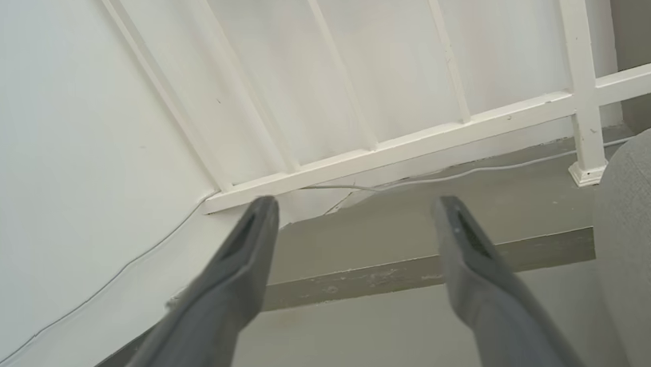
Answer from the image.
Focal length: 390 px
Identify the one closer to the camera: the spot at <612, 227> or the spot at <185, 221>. The spot at <612, 227>
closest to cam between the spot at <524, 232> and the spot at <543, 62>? The spot at <524, 232>
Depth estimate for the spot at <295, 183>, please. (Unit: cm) Roughly 88.7 cm
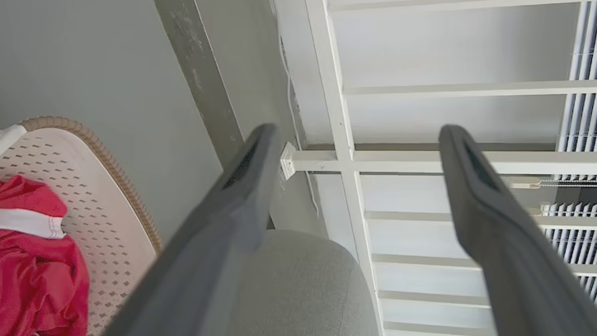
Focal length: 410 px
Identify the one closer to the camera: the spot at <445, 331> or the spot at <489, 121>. The spot at <489, 121>
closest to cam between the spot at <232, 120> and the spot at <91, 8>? The spot at <91, 8>
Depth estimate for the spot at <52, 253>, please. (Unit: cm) Roughly 46.4 cm
